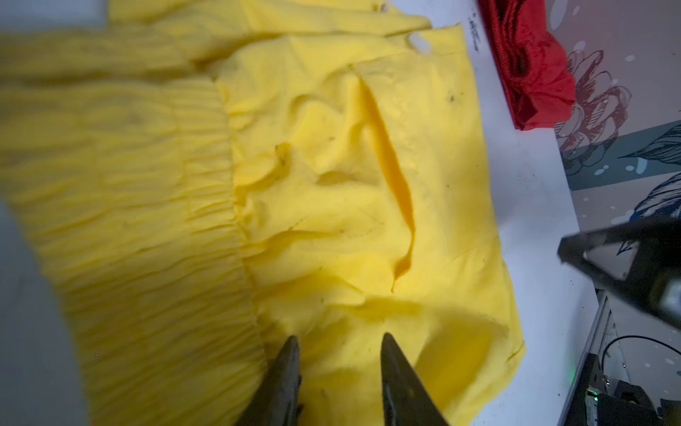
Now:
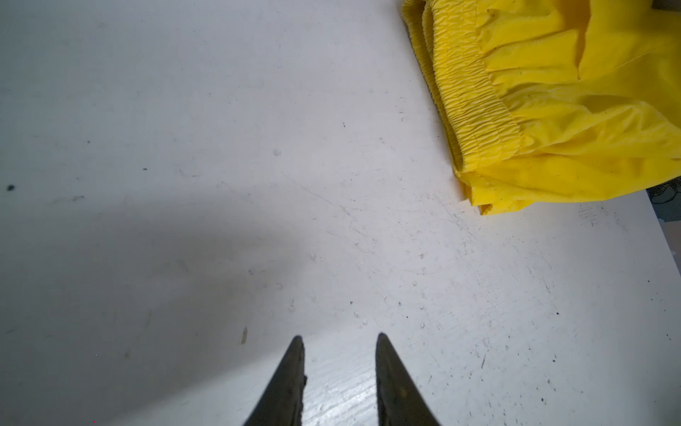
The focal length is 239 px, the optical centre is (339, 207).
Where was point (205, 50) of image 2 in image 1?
out of view
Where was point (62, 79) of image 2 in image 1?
out of view
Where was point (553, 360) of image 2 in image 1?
hidden
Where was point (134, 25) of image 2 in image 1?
out of view
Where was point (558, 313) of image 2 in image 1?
hidden
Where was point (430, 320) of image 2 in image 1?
hidden
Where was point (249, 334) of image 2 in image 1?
hidden
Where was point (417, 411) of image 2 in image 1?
on the gripper
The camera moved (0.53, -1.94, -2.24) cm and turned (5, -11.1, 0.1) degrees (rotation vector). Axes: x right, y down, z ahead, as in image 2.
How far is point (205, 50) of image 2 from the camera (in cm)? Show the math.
In image 1: out of view, so can't triangulate
Estimated depth ≈ 16.0 cm
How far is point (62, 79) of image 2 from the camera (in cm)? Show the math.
In image 1: out of view, so can't triangulate
Estimated depth ≈ 12.5 cm
